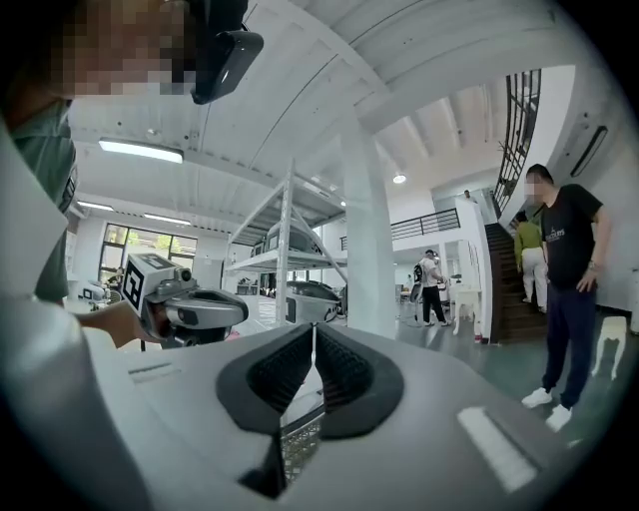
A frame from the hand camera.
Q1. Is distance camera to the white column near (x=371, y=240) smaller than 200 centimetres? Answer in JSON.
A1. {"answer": true}

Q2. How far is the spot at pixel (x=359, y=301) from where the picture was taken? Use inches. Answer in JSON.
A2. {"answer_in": 32.9}

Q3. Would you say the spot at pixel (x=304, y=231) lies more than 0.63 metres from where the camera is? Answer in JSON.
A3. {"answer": true}

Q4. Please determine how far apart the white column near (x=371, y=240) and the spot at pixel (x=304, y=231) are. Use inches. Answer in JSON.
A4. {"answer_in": 16.5}

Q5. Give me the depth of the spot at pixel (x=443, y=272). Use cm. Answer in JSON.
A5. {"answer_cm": 414.3}

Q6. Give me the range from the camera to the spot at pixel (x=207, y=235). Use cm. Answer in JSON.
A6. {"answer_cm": 408.5}

